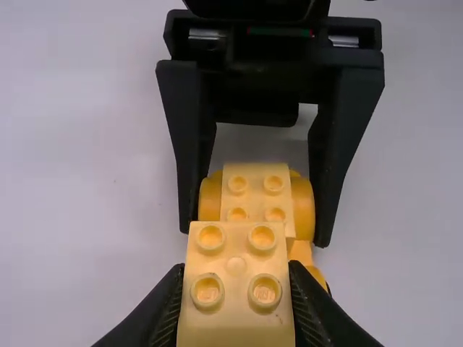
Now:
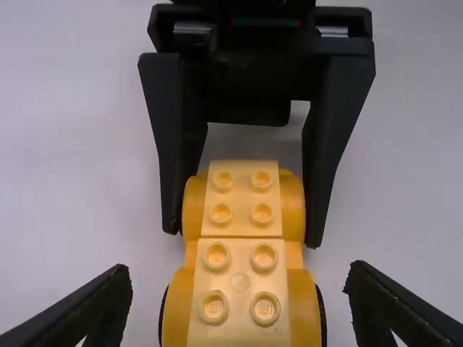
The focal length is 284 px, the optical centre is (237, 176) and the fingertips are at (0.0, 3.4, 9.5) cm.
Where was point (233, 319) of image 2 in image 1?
[229, 303]
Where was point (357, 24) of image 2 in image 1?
[368, 35]
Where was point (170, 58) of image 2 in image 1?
[188, 66]
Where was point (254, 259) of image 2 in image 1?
[252, 240]
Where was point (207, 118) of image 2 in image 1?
[216, 118]
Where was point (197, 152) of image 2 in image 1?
[207, 153]
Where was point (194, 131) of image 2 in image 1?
[207, 134]
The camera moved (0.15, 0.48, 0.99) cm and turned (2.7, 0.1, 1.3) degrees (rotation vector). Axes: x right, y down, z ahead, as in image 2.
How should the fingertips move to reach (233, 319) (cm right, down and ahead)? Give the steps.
Match in image 1: (229, 303)
Lens distortion: small
With the camera's turn undone = (229, 303) rotated by (-2.7, -0.1, -1.3) degrees = (231, 320)
Disparity in x = 231 − 233 = -2 px, too small to triangulate
Depth by eye ≈ 8.9 cm
Right of the camera = (x − centre x) × depth ÷ focal length = (233 − 237) × 8.9 ÷ 284 = -0.1 cm
Down from the camera = (y − centre y) × depth ÷ focal length = (319 − 176) × 8.9 ÷ 284 = 4.5 cm
Offset = (right, down, depth) − fingertips = (-0.1, 4.5, 8.9) − (0.0, 3.4, 9.5) = (-0.1, 1.1, -0.6) cm
Between the fingers? yes
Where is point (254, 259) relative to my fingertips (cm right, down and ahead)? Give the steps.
Match in image 1: (252, 240)
Lens distortion: small
With the camera's turn undone = (252, 240) rotated by (-2.7, -0.1, -1.3) degrees = (253, 254)
Disparity in y = 254 − 259 = -5 px, too small to triangulate
Depth by eye ≈ 9.8 cm
Right of the camera = (x − centre x) × depth ÷ focal length = (254 − 237) × 9.8 ÷ 284 = 0.6 cm
Down from the camera = (y − centre y) × depth ÷ focal length = (259 − 176) × 9.8 ÷ 284 = 2.9 cm
Offset = (right, down, depth) − fingertips = (0.6, 2.9, 9.8) − (0.0, 3.4, 9.5) = (0.6, -0.5, 0.3) cm
Between the fingers? maybe
